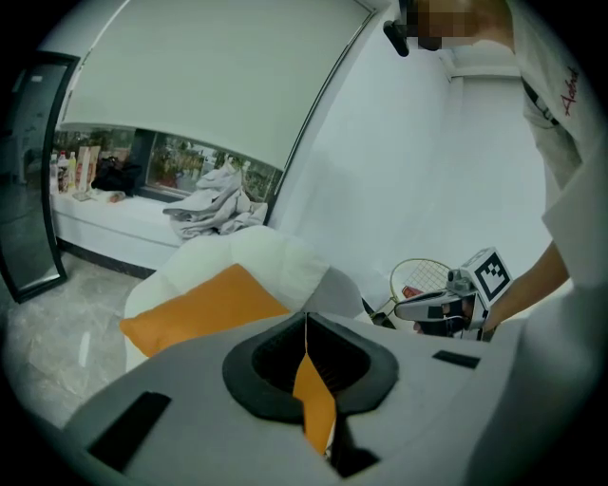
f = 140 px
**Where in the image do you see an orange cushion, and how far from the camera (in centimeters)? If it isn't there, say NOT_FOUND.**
199,308, 25.1 centimetres

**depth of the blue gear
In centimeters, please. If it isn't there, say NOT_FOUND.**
NOT_FOUND

